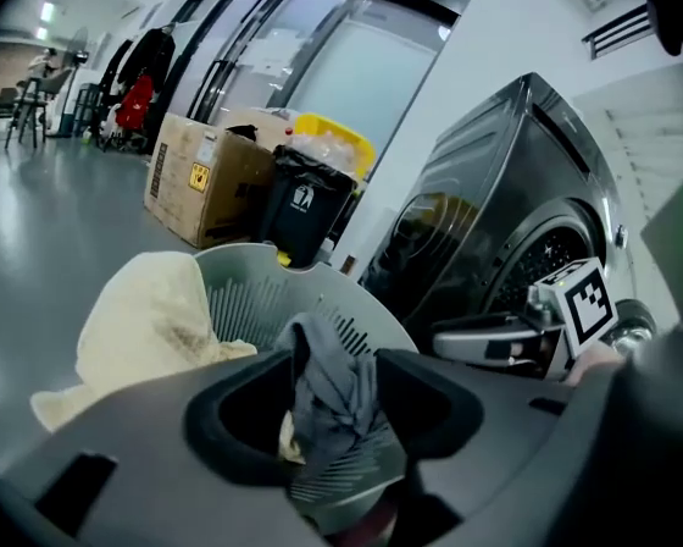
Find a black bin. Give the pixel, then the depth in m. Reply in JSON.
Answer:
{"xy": [304, 210], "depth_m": 0.754}

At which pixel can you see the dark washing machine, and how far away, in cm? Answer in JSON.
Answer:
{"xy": [494, 202], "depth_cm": 22.0}

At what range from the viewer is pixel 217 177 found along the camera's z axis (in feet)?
1.761

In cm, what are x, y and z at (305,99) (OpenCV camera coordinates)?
(-27.6, -136.7, 107.6)

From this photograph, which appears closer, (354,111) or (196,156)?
(196,156)

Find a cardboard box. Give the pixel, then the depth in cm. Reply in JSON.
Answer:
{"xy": [207, 176], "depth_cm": 51.3}

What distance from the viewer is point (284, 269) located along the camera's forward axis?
0.348 m

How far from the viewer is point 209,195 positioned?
0.549 metres

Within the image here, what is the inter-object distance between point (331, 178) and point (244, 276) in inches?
21.59

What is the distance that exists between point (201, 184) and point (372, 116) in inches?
49.78

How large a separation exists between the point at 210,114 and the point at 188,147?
1359 mm

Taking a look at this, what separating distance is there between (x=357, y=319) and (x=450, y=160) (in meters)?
0.467

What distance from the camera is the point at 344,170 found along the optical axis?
690mm

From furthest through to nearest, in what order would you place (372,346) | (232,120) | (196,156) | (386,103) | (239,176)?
(386,103) > (232,120) > (239,176) > (196,156) > (372,346)

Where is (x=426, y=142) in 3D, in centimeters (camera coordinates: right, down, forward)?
(50.1, -75.4, 86.5)

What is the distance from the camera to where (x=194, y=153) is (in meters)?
0.483

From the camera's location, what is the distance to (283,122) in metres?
0.790

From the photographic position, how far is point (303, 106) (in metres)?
1.102

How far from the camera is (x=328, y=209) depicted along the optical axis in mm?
760

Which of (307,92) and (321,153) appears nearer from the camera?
(321,153)
